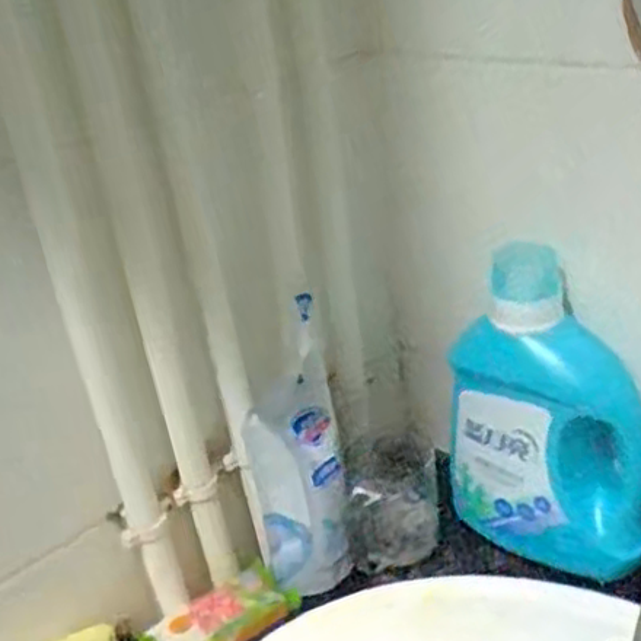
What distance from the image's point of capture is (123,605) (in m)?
0.711

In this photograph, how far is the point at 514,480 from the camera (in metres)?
0.734

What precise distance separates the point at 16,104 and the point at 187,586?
44.6 cm

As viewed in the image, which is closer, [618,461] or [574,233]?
[618,461]

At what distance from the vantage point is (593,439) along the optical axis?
676 millimetres

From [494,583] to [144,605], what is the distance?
11.00 inches

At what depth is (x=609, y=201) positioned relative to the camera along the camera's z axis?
0.826 m

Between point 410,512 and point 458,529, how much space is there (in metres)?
0.060

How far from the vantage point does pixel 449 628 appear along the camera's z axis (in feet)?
2.274

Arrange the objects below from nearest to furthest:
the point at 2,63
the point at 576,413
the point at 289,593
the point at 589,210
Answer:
the point at 2,63 → the point at 576,413 → the point at 289,593 → the point at 589,210

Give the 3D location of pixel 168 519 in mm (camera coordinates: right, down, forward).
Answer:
(-119, 156, 711)

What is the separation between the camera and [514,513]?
2.450 feet

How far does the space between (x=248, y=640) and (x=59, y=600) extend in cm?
14.8

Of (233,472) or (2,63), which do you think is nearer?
(2,63)

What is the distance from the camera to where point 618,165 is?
0.808 m

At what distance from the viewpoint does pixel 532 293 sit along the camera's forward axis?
836 mm

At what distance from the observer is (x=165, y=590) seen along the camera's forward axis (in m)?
0.726

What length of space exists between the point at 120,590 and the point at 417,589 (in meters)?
0.234

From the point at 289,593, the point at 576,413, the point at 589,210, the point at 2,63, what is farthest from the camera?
the point at 589,210

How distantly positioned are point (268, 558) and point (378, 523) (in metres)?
0.095

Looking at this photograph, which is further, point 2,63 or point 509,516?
point 509,516

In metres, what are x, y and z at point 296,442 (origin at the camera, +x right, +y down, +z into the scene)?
(-0.018, 0.094, 0.698)

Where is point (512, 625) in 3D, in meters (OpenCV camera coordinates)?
(0.148, 0.235, 0.690)
